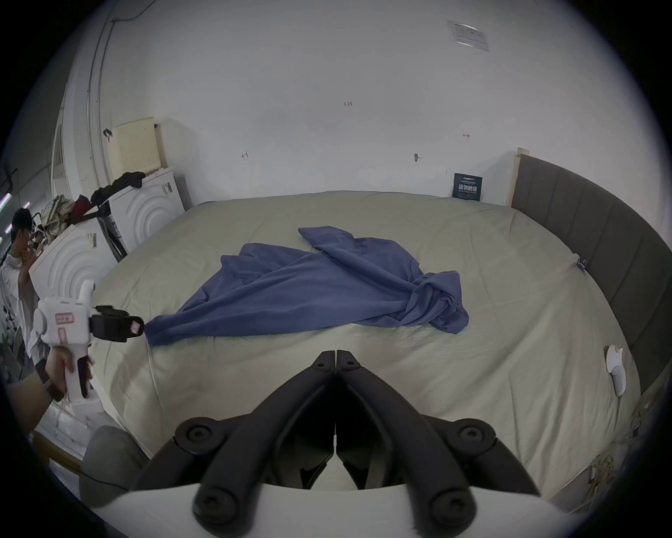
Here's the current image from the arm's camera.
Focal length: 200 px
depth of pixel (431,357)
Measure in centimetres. 25.9 centimeters
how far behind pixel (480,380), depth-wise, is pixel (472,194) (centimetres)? 68.2 centimeters
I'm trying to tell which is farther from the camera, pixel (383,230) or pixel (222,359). Pixel (383,230)
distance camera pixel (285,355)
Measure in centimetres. 28.0 centimeters
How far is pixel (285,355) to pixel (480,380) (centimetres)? 29.7 centimeters
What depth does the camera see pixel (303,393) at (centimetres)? 6.9 centimeters
